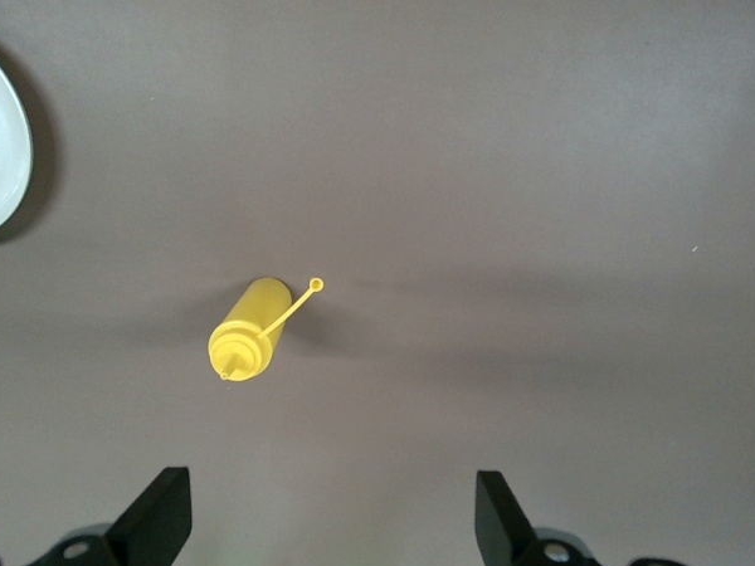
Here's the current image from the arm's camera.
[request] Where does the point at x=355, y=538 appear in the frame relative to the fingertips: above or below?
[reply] below
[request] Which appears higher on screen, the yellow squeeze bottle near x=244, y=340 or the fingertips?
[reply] the yellow squeeze bottle near x=244, y=340
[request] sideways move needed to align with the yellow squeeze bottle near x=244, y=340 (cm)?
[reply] 7.8 to the left
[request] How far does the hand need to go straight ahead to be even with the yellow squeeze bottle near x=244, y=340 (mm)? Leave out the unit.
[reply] 194
